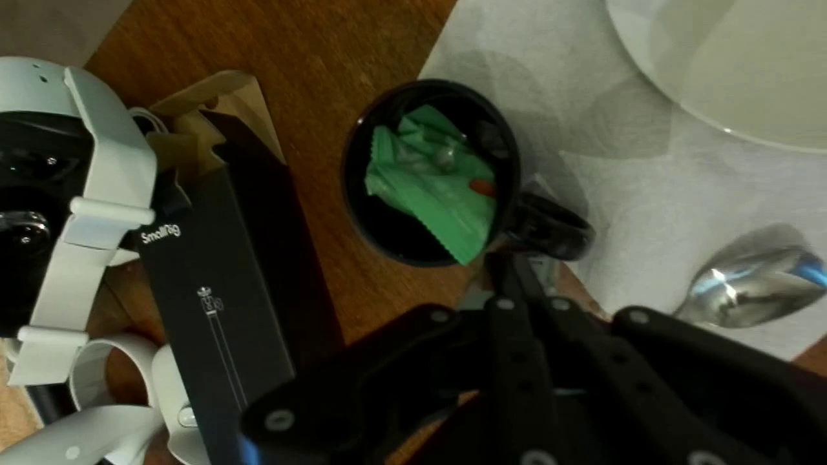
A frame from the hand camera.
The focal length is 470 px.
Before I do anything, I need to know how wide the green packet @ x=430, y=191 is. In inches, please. Roughly 2.8 inches
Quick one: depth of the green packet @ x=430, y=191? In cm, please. Roughly 21.4 centimeters
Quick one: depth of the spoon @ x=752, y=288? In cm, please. Roughly 23.8 centimeters
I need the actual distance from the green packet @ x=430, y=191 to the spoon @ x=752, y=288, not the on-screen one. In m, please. Roughly 0.170 meters
